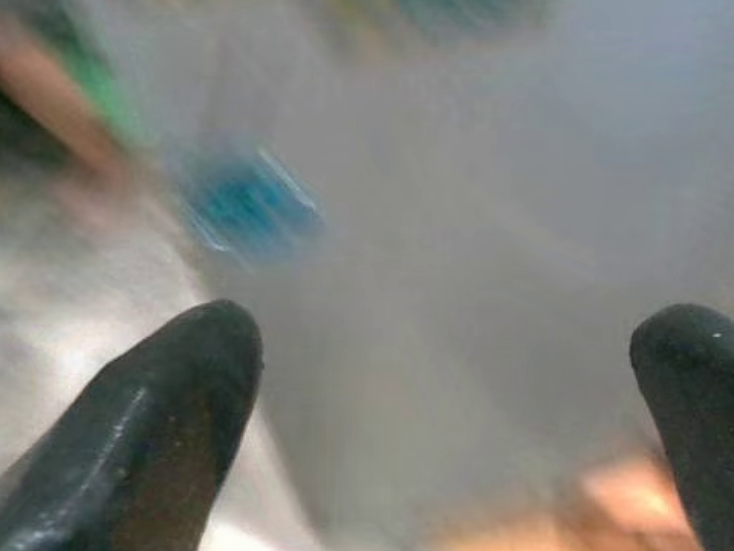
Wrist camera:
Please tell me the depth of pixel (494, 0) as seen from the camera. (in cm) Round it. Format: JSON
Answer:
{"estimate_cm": 38}
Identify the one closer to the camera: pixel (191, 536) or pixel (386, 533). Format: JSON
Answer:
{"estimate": "pixel (191, 536)"}
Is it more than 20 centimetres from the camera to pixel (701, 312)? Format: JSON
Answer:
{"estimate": false}
